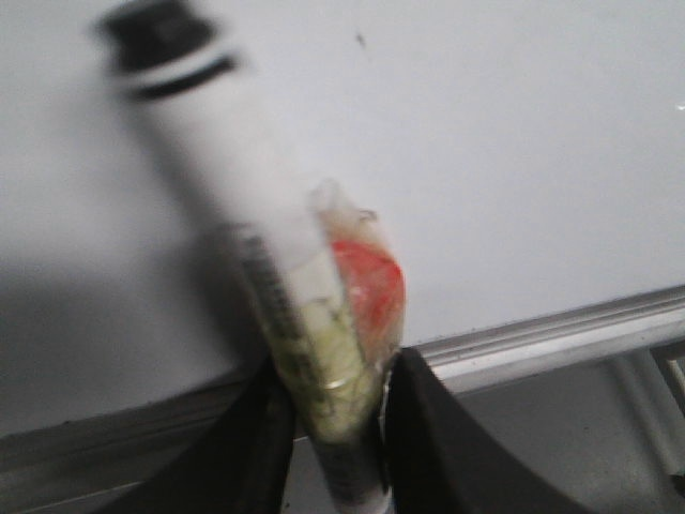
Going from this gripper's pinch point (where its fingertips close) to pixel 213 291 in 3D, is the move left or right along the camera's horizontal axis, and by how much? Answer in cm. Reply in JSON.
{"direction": "left", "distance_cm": 2.5}

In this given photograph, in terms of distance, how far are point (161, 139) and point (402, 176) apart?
47mm

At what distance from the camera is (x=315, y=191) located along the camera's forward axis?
0.328 ft

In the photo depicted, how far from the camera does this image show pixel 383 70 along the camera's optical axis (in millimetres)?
93

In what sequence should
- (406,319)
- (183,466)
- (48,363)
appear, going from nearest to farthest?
(183,466) < (48,363) < (406,319)

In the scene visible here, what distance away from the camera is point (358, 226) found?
0.107 m

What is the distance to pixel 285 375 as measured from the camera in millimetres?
93

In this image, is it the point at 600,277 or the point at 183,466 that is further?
the point at 600,277

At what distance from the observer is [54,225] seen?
0.088 meters

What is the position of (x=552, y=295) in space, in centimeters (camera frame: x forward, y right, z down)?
(14.1, 5.6, 1.6)

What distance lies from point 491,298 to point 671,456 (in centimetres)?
114.9

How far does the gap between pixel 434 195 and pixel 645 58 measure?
0.052m

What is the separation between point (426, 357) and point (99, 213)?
0.279ft

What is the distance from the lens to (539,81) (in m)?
0.105

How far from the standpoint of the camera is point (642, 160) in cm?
12.5

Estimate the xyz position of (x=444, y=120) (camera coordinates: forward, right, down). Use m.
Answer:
(0.103, 0.020, -0.022)

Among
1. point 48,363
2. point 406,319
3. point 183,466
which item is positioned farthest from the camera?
point 406,319

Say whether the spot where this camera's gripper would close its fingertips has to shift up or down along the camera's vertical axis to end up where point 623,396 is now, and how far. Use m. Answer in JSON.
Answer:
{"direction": "down", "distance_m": 0.289}

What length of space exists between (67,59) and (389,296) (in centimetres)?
6.8

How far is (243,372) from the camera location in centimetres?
11.6

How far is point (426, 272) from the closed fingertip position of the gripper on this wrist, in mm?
32

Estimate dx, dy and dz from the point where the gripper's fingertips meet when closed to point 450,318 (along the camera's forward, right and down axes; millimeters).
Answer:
(16, 27, -12)

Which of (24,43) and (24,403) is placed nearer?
(24,43)

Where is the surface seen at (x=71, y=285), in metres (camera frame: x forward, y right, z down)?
(0.094, -0.048, 0.009)

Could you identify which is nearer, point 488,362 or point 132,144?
point 132,144

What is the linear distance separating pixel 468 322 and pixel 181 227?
3.05 inches

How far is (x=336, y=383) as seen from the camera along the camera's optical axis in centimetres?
8.9
